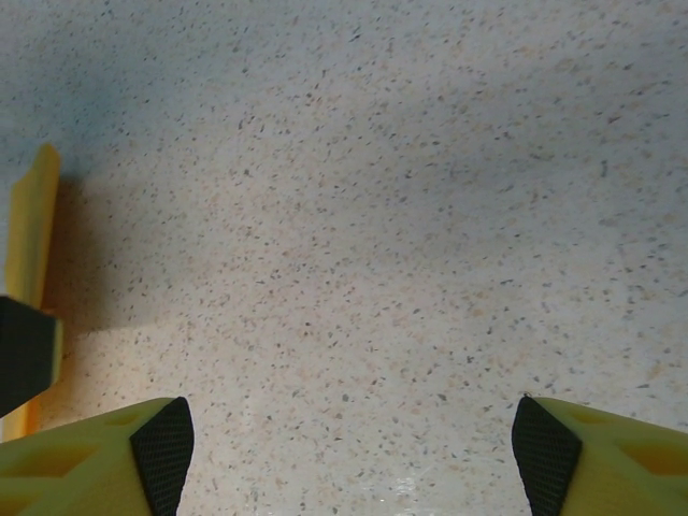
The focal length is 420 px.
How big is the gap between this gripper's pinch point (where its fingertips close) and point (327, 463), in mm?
147

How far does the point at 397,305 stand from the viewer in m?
0.219

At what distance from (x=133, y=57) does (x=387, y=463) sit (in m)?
0.315

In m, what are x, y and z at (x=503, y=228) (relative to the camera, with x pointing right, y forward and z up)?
(0.078, 0.207, 0.017)

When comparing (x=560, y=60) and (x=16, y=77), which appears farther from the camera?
(x=16, y=77)

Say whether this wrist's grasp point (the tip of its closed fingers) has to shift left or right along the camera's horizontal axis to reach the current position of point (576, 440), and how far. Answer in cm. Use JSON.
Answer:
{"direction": "right", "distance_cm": 3.7}

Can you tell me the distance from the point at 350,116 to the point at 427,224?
7.7 cm

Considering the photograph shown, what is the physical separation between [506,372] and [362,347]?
7.2 cm

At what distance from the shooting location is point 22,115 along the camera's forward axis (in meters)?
0.330

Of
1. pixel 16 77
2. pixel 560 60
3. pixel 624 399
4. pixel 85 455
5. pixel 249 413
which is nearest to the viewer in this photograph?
pixel 85 455

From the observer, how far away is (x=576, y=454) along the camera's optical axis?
0.069m

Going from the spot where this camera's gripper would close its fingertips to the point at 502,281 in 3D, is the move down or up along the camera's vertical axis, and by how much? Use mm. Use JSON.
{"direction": "up", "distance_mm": 26}

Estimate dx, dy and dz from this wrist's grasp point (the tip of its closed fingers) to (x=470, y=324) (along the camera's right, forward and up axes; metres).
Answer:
(0.060, 0.113, 0.004)

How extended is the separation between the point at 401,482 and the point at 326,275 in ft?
0.367

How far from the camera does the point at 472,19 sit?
0.223 metres

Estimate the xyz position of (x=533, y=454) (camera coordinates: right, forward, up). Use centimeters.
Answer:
(3.8, 8.5, -3.9)

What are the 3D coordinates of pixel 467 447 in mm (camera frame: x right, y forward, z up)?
(58, 200, -89)

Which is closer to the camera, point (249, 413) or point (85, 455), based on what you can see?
point (85, 455)

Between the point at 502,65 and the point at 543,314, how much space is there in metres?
0.128

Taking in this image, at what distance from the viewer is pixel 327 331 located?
229mm

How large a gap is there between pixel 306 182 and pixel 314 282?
0.058 metres

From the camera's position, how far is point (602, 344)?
188 millimetres

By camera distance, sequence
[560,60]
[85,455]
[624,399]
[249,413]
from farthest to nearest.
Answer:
[249,413], [560,60], [624,399], [85,455]

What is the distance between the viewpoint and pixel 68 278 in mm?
294

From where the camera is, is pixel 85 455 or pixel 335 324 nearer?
pixel 85 455

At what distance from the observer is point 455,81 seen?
223 millimetres

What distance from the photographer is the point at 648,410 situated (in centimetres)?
17.9
